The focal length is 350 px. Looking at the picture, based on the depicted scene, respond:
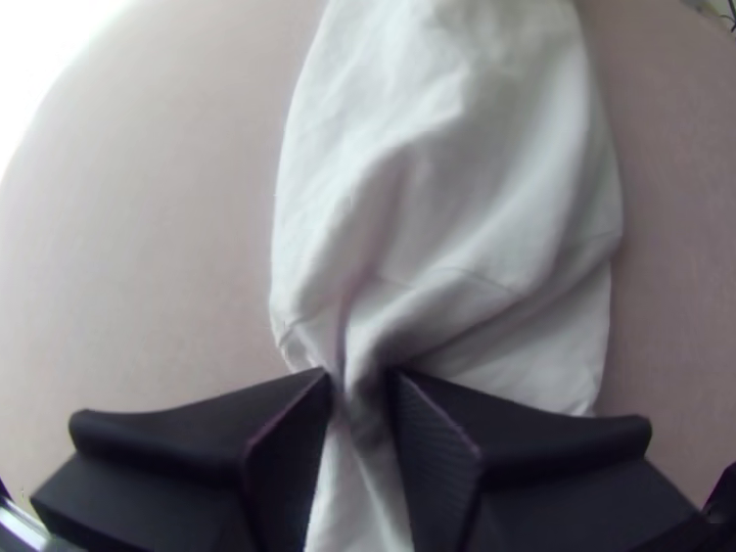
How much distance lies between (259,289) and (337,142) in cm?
6.4

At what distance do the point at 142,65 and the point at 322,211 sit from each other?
222 mm

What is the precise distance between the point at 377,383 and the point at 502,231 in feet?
0.199

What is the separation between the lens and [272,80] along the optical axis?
162mm

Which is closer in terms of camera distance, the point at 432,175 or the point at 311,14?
the point at 432,175

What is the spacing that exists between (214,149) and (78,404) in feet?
0.524

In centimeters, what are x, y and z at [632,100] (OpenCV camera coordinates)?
(14.3, -9.5, 13.3)

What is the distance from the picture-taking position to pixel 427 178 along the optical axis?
10.5 centimetres

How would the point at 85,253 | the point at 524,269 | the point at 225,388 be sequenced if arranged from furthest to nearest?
the point at 85,253
the point at 225,388
the point at 524,269

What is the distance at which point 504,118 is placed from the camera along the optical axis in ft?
0.352

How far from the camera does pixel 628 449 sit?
0.038 m

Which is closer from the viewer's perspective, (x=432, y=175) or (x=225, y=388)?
(x=432, y=175)

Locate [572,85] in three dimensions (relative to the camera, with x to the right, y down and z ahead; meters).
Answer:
(0.083, -0.077, 0.109)

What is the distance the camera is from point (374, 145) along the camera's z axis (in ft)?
0.359

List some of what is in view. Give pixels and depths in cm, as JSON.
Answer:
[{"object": "fabric", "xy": [465, 195], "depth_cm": 10.6}]

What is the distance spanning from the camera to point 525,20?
0.114 m

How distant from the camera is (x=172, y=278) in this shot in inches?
5.63

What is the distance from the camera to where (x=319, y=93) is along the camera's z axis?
0.420 ft
